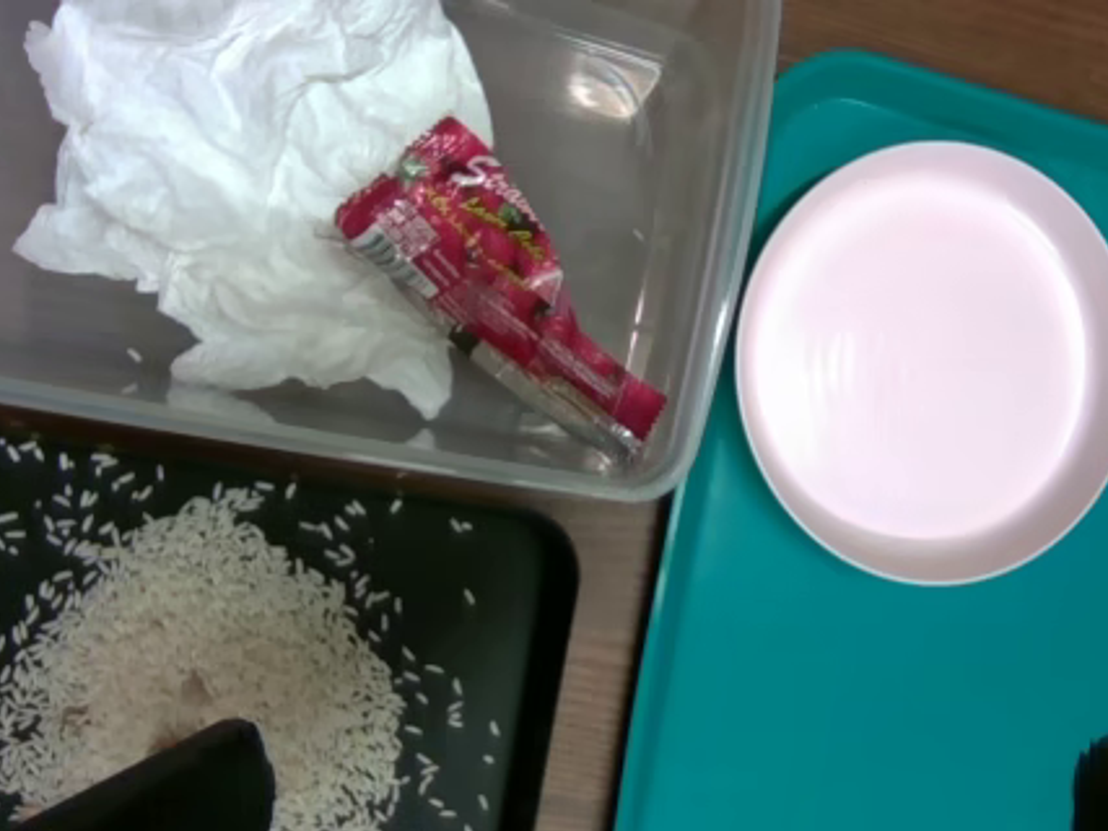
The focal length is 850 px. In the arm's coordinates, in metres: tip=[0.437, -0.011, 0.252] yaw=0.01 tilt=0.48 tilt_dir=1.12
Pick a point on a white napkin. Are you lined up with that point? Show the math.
White napkin: pixel (240, 105)
Going straight down, the gripper lands at: (531, 531)
Error right in the image ≈ -0.101 m
Error up in the image ≈ 0.151 m
Image right, in the arm's axes = (cos(yaw), sin(yaw)) = (cos(0.01), sin(0.01)) = (1.000, 0.010)
Image up, in the arm's axes = (-sin(yaw), cos(yaw)) = (-0.010, 1.000)
Move = error right × image right + error up × image up = -0.101 × (1.000, 0.010) + 0.151 × (-0.010, 1.000) = (-0.103, 0.150) m
New position = tip + move = (0.437, -0.011) + (-0.103, 0.150) = (0.334, 0.139) m
Distance to move = √((-0.103)² + 0.150²) = 0.182 m
Lined up (within 0.02 m)? 0.182 ≥ 0.02, so no
